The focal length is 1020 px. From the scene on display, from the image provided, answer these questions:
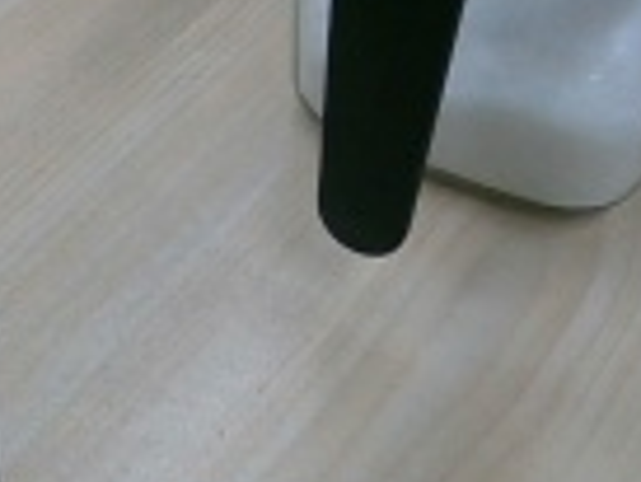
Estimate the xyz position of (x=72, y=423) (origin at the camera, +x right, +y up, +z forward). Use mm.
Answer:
(-41, -30, 165)

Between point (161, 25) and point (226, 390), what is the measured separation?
0.322 ft

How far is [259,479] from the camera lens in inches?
6.29

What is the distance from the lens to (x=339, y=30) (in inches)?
5.53

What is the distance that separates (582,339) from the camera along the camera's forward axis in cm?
17.9

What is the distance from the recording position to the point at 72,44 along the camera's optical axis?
0.743 ft

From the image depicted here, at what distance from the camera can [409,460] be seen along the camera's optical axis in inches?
6.40

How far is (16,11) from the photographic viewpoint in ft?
0.766

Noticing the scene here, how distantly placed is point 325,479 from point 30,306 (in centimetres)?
6.2

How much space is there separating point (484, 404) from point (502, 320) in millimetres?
18

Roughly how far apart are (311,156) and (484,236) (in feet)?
0.127

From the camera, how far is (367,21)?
0.449 ft

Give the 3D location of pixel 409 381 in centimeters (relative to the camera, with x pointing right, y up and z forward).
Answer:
(1.5, -2.4, 17.3)

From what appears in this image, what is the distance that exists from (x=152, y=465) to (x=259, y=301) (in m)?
0.037

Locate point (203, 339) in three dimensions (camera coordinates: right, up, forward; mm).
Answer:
(-21, -17, 177)

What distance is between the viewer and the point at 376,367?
17.4 centimetres

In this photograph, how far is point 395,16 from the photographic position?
13.5 centimetres
